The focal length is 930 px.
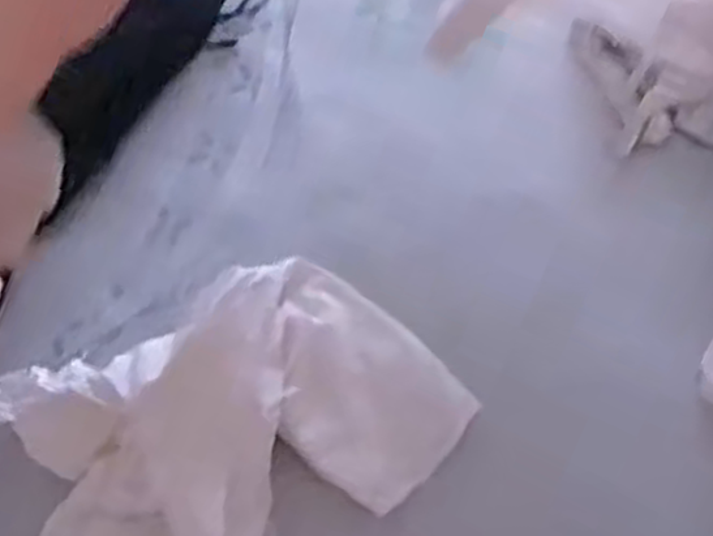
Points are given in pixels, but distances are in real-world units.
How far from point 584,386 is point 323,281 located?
247 millimetres

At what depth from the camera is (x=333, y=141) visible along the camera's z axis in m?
0.865

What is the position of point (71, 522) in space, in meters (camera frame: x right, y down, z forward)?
(-0.216, 0.193, 0.699)

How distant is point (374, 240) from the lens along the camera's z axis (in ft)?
2.809

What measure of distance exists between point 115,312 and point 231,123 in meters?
0.215

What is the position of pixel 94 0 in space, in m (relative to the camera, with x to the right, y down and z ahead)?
(-0.106, -0.108, 0.385)

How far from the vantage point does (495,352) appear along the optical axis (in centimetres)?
84.4

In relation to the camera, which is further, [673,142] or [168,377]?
[673,142]

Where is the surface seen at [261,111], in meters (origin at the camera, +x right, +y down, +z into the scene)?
(-0.090, -0.148, 0.893)

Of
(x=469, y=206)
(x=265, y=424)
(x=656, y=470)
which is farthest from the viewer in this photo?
(x=469, y=206)

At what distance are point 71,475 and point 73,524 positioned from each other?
3.8cm

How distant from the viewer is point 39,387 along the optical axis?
69.6cm

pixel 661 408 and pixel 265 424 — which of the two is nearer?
pixel 265 424

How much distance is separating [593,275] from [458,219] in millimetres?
131

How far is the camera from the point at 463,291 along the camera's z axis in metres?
0.850

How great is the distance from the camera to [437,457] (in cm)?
73.6

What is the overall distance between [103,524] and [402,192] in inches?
15.13

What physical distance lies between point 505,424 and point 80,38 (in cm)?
56.3

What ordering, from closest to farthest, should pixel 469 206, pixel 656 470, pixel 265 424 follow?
pixel 265 424, pixel 656 470, pixel 469 206

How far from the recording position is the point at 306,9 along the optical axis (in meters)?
0.925

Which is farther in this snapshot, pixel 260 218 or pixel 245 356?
pixel 260 218

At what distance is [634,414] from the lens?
31.15 inches

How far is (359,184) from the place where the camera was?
85.8 centimetres
